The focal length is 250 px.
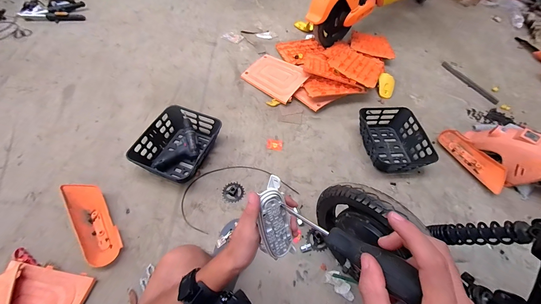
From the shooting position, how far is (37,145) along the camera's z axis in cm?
106.0

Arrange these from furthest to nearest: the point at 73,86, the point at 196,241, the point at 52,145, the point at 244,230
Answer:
the point at 73,86
the point at 52,145
the point at 196,241
the point at 244,230

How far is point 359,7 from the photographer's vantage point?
4.771 feet

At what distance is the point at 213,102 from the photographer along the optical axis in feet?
4.231

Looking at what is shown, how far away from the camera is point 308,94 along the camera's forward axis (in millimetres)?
1276

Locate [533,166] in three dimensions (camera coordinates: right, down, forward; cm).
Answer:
(107.9, 6.1, 102.2)

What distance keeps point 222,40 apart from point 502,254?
1.755 metres

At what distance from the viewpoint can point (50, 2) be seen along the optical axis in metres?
1.666

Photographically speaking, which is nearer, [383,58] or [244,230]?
[244,230]

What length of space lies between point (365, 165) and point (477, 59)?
1.358 m

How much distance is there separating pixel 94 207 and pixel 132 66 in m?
0.815

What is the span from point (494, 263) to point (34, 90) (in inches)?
85.04

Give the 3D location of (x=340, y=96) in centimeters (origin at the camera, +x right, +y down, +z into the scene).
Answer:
(36.4, -28.8, 129.3)

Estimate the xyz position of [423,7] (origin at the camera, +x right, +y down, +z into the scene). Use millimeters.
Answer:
(1282, -1212, 2084)

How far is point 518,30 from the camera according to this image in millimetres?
1955

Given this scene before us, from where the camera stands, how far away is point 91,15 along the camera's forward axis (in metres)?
1.600

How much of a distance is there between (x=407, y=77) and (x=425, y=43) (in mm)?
455

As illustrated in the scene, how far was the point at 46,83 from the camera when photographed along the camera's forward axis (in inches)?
49.31

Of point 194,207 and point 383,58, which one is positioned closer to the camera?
point 194,207

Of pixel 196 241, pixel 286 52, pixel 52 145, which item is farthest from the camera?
pixel 286 52

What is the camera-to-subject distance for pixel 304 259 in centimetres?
87.2

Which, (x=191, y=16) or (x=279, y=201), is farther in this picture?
(x=191, y=16)

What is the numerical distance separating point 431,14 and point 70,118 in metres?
2.582
